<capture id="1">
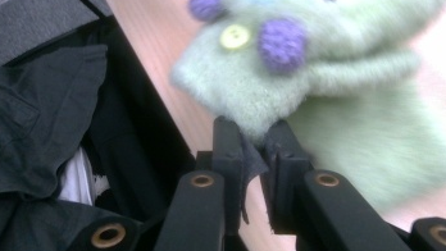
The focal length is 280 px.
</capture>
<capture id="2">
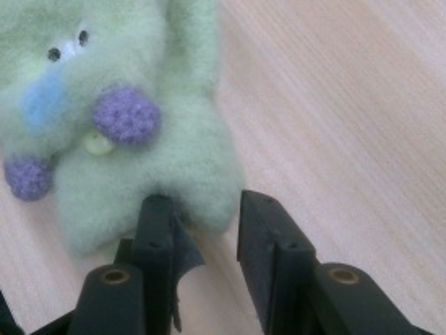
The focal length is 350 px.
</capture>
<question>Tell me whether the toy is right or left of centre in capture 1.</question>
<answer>right</answer>
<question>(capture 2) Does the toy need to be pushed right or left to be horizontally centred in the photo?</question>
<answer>right</answer>
